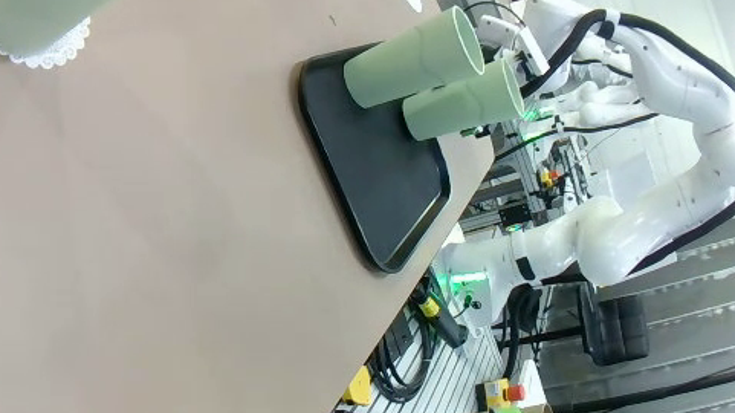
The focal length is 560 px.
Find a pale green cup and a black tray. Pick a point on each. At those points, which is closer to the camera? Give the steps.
Pale green cup: pixel (437, 51), depth ≈ 58.1 cm
Black tray: pixel (390, 176), depth ≈ 71.1 cm
Compare the depths: 58.1 < 71.1
Closer: pale green cup
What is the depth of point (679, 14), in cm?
386.8
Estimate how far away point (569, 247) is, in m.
1.05
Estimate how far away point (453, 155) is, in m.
0.96
